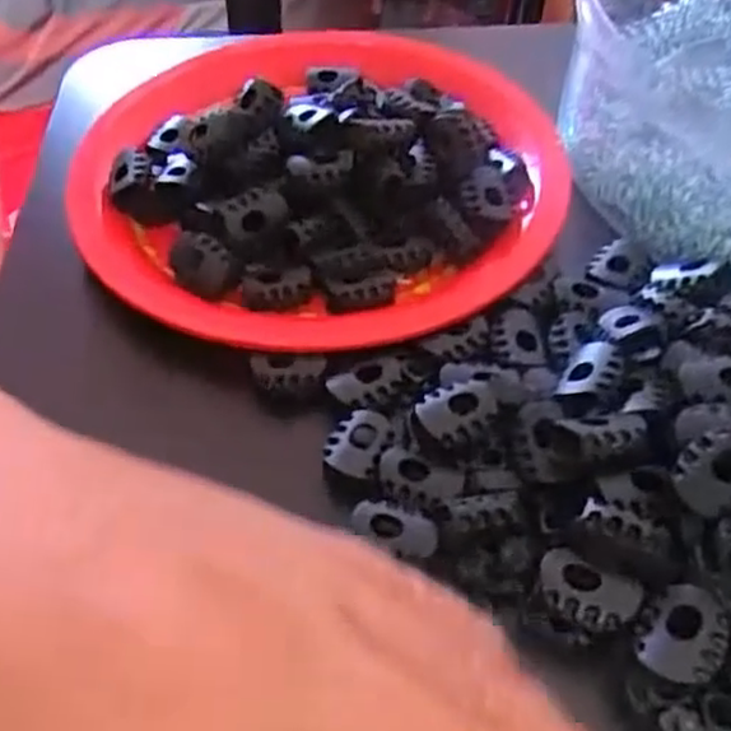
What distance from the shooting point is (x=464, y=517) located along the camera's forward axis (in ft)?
0.670

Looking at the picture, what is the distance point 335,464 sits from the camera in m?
0.221

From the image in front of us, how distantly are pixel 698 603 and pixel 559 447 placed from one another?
4.7cm

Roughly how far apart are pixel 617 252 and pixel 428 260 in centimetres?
5.7

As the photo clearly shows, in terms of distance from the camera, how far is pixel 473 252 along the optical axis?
0.271 m

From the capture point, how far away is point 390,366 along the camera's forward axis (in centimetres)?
24.0

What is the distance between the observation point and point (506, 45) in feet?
1.254

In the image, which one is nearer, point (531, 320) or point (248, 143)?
point (531, 320)

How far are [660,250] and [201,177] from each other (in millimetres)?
145

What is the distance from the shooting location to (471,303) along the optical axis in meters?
0.254

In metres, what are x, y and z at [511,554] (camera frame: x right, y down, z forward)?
(0.033, 0.044, 0.201)

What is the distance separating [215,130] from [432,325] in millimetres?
99

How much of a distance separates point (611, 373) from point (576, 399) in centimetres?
1.4

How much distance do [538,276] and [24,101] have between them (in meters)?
0.654

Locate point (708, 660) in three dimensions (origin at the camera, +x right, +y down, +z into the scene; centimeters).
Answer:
(7.0, 6.1, 18.2)

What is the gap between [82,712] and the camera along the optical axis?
11.1 cm

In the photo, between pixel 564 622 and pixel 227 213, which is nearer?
pixel 564 622

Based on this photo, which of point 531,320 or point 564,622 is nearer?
point 564,622

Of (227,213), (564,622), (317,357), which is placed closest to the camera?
(564,622)

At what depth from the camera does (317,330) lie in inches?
9.63

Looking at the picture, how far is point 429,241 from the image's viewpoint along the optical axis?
0.274 meters

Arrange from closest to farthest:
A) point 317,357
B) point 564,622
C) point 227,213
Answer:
point 564,622 < point 317,357 < point 227,213

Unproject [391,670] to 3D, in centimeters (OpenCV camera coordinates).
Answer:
(0.4, 4.8, 13.4)
